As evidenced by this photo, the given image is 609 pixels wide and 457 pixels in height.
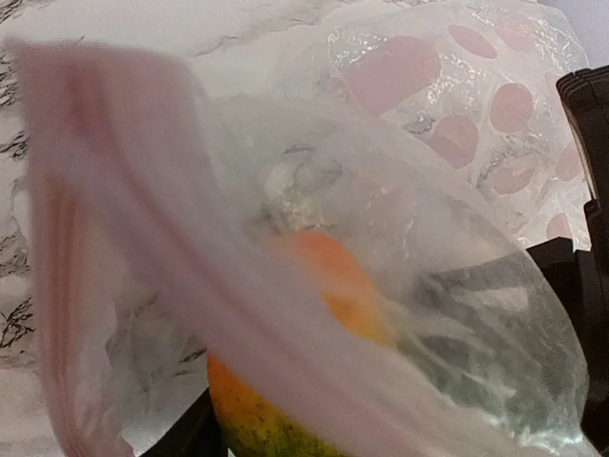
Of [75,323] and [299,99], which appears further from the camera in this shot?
[299,99]

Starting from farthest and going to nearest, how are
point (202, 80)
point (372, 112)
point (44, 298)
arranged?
point (372, 112) > point (202, 80) > point (44, 298)

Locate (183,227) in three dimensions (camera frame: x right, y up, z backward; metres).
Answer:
(-0.045, 0.003, -0.108)

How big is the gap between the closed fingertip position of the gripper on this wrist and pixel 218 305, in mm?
46

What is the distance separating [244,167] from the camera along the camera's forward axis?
4.76 inches

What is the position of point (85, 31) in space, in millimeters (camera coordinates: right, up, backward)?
(-103, 93, -102)

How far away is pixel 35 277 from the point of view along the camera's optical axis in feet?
0.30

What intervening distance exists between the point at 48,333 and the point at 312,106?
0.484 ft

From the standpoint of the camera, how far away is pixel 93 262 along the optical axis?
10.2 centimetres

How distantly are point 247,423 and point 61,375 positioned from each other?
8.6 cm

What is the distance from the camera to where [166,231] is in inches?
4.18

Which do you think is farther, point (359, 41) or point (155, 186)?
point (359, 41)

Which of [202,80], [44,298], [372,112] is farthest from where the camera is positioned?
[372,112]

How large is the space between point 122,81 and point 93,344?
0.10 meters

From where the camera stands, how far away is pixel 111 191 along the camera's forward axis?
100 millimetres

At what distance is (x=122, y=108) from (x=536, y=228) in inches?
10.90

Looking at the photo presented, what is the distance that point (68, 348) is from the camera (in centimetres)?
9.4

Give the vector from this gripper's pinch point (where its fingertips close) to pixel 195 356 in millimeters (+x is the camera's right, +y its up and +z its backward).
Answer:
(-46, 6, -21)

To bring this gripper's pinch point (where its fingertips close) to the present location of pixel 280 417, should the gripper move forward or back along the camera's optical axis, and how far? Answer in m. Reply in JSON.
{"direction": "back", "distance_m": 0.029}

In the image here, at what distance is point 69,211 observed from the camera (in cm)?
9.4

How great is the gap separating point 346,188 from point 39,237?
0.13 meters

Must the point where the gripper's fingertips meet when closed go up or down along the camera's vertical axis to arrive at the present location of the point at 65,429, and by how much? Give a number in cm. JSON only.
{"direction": "down", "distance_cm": 2.6}

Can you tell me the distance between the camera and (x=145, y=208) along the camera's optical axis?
0.10m

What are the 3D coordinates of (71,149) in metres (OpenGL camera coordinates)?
(-0.088, 0.032, -0.094)

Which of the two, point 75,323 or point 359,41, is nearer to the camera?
point 75,323

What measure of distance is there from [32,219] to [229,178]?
8.2cm

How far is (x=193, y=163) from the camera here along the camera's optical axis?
11.2 centimetres
